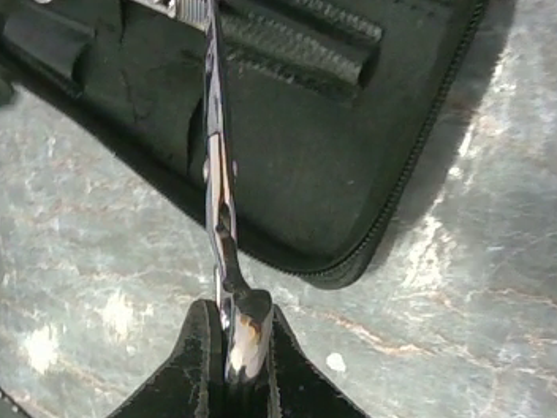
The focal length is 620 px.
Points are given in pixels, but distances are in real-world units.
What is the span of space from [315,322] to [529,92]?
0.10m

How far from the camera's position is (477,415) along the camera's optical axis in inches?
7.34

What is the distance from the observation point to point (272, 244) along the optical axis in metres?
0.21

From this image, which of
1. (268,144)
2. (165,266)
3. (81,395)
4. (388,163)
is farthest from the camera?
(81,395)

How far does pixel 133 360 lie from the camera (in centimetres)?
29.0

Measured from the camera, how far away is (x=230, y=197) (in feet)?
0.49

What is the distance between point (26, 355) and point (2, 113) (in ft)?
0.47

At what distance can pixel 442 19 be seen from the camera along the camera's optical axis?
16.3 centimetres

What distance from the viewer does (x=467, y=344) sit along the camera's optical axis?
0.604 ft

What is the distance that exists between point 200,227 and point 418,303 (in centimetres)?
9.3

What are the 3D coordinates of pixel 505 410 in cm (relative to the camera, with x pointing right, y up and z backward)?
(6.6, -5.9, -18.0)

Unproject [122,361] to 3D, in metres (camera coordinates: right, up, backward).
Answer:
(-0.076, -0.075, -0.296)

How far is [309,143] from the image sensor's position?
0.632ft

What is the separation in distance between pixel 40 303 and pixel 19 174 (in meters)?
0.07

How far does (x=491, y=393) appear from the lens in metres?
0.18

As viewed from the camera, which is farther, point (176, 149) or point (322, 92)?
point (176, 149)

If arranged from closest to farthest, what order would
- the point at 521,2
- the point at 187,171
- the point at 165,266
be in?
the point at 521,2 → the point at 187,171 → the point at 165,266

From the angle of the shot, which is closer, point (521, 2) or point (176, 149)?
point (521, 2)

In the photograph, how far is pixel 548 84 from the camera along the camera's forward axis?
15.7cm

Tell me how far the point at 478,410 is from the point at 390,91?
0.323 ft

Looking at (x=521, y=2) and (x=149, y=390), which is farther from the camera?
(x=521, y=2)

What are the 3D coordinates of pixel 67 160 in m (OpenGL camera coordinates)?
(-0.101, 0.023, -0.291)

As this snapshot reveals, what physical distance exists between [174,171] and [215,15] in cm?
6.1
